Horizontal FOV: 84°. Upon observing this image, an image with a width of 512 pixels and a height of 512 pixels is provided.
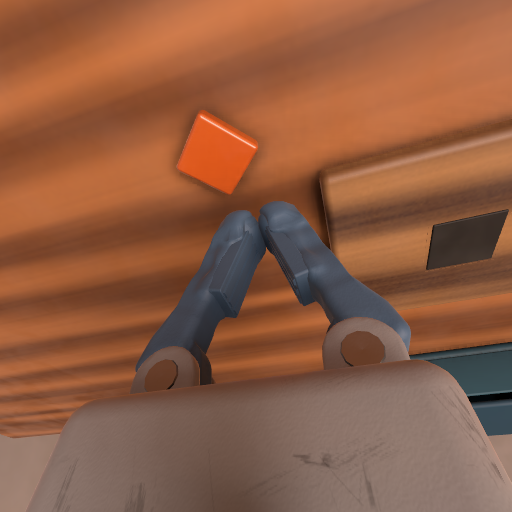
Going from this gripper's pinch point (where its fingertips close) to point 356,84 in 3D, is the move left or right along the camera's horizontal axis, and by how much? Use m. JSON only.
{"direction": "right", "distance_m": 0.038}

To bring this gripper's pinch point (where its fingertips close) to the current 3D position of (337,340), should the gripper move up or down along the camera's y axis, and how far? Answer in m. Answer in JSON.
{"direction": "down", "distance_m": 0.033}

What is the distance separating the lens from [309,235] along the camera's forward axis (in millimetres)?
98

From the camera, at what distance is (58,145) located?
131 mm

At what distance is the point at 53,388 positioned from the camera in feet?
1.061

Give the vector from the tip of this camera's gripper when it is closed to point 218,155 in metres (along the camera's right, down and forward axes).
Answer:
(-0.020, -0.032, 0.004)

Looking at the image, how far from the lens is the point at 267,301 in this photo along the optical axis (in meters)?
0.211

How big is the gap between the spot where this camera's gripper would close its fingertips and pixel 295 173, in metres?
0.038

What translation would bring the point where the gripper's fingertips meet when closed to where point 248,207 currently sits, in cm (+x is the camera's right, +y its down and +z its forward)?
(-0.7, -1.3, 3.2)

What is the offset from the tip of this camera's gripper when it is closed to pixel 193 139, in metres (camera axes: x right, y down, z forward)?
(-0.030, -0.037, -0.001)

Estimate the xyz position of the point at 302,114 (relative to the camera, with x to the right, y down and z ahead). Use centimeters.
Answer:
(2.0, -6.1, 12.2)

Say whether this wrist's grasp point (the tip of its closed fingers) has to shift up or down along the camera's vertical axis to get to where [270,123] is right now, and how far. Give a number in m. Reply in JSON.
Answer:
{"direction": "up", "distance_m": 0.045}

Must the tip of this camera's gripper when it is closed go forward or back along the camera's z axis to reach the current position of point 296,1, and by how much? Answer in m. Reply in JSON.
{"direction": "back", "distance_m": 0.025}

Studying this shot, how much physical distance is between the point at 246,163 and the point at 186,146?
27 mm

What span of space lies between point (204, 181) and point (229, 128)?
27 mm

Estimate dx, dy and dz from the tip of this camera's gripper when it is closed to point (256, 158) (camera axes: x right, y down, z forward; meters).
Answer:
(-0.002, -0.034, 0.013)

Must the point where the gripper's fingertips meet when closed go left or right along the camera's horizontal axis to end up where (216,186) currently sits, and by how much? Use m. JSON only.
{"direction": "left", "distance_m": 0.022}

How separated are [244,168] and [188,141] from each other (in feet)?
0.089

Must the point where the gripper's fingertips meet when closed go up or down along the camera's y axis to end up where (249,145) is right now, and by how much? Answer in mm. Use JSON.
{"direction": "up", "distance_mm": 35}

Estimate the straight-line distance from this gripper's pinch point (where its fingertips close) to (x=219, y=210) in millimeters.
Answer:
42
